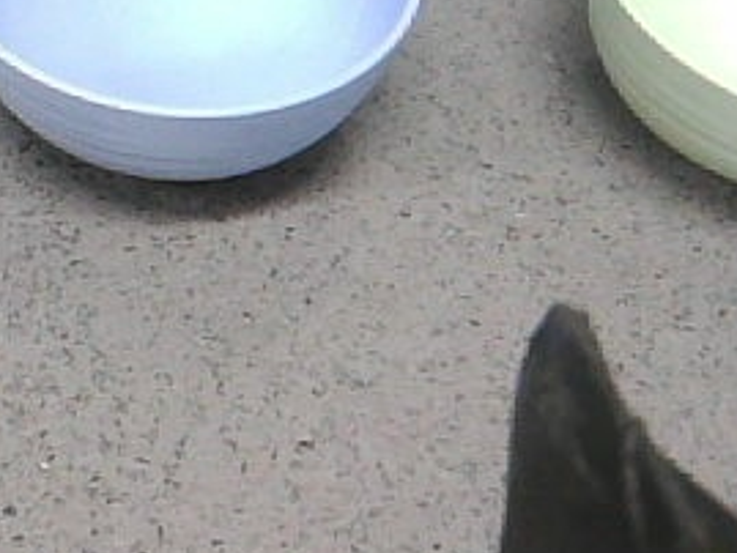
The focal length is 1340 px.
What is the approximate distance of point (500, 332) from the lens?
366 mm

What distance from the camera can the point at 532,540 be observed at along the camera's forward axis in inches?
4.46

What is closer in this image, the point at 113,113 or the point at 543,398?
the point at 543,398

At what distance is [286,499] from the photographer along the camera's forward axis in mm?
326

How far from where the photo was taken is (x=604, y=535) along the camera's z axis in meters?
0.101

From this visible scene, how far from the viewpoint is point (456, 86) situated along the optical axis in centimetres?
42.3

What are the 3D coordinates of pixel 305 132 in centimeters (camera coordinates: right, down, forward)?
(-1.6, -3.8, 34.9)

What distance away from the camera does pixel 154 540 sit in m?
0.313

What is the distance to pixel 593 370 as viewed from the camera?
0.350ft

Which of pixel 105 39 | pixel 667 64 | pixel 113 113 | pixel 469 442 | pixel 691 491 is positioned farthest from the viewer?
pixel 105 39

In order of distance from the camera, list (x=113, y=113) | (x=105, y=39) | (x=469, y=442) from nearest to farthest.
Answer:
(x=113, y=113) → (x=469, y=442) → (x=105, y=39)

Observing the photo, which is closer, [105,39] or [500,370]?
[500,370]

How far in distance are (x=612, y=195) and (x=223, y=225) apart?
11.6cm

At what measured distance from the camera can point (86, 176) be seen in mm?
378

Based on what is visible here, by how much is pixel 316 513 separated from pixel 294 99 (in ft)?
0.327

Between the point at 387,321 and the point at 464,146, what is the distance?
0.072 meters

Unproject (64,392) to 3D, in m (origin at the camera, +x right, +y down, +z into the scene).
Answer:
(-0.076, 0.029, 0.333)

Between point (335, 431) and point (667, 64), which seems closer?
point (335, 431)

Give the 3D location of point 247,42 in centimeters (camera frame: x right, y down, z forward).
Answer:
(-3.7, -7.2, 40.9)

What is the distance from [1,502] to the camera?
312 millimetres

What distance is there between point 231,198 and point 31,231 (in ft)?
0.189

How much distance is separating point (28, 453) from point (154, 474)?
3.1cm
